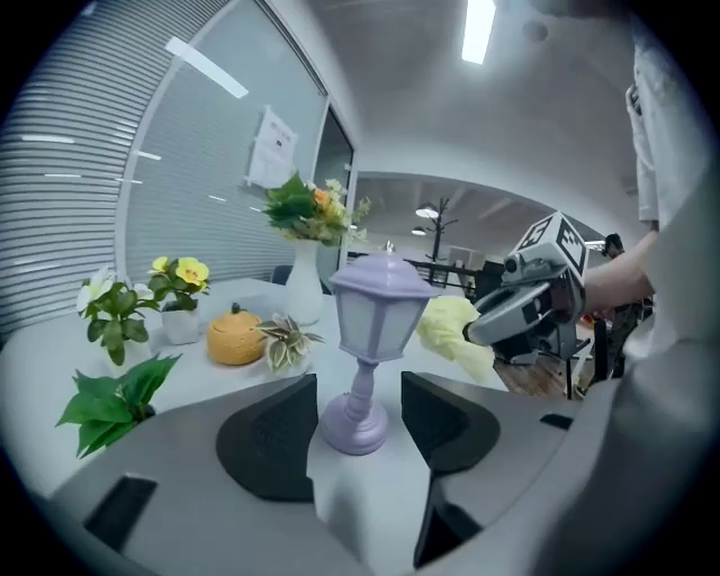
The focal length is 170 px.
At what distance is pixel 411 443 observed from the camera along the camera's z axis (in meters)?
0.144

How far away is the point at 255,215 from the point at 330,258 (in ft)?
4.453

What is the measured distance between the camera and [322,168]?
165.8cm

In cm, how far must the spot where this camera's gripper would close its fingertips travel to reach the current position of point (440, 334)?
8.2

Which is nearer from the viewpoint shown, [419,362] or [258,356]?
[258,356]

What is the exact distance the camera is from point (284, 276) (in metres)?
0.963

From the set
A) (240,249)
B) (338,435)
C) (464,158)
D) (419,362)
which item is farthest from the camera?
(464,158)

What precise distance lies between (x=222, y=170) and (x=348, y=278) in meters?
0.920

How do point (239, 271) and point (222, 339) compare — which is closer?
point (222, 339)

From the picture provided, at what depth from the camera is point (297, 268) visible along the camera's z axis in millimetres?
381

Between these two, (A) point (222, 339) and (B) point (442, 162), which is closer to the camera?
(A) point (222, 339)

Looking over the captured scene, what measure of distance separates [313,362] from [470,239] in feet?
11.289

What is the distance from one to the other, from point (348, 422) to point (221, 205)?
3.033 feet

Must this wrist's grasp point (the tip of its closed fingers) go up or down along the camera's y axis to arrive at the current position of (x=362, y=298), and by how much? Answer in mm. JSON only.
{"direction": "up", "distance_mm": 47}

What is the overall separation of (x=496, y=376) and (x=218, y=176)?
1163 mm

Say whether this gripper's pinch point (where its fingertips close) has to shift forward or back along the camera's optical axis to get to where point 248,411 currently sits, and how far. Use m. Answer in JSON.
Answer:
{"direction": "back", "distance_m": 0.061}

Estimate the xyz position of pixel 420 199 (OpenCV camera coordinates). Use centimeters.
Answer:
(111.3, -165.6, 281.4)

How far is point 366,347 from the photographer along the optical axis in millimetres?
116

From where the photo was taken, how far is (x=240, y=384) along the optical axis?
0.185 m

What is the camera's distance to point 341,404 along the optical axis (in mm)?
168

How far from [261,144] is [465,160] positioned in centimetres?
232.5

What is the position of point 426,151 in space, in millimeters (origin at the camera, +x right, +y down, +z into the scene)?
(883, -1820, 1778)

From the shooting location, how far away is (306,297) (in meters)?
0.384

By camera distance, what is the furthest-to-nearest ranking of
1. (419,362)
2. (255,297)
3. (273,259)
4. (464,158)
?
(464,158) → (273,259) → (255,297) → (419,362)

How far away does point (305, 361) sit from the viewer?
0.726ft

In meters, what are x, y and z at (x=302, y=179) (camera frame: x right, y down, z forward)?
(-0.425, -0.812, 1.087)

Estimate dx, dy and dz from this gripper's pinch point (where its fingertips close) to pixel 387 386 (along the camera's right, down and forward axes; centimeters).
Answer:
(3.5, 9.6, 12.8)
